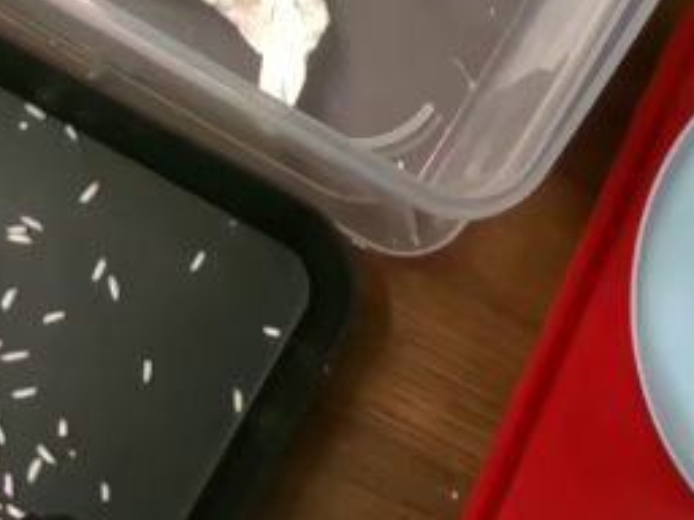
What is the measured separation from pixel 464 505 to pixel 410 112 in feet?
0.413

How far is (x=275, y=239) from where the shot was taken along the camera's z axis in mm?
275

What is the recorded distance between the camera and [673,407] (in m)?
0.280

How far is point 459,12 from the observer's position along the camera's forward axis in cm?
27.9

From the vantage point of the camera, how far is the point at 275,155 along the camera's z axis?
0.263 m

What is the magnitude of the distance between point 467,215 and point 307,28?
106mm

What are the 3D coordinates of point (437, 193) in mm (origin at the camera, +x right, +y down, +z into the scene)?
(19, -13, 177)

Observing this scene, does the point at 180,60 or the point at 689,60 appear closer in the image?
the point at 180,60

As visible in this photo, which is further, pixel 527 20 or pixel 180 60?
pixel 527 20

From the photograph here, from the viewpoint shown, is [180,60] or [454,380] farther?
[454,380]

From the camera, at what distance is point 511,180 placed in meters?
0.179

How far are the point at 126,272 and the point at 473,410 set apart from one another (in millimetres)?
113

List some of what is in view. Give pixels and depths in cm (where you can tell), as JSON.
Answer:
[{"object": "black tray", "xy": [196, 415], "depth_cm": 27.2}, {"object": "clear plastic tub", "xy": [554, 58]}]

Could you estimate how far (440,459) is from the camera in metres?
0.281

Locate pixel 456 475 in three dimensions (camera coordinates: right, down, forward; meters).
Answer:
(0.036, 0.069, 0.281)

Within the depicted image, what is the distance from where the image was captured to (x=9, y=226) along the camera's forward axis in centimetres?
26.9

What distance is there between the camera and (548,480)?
0.280 m
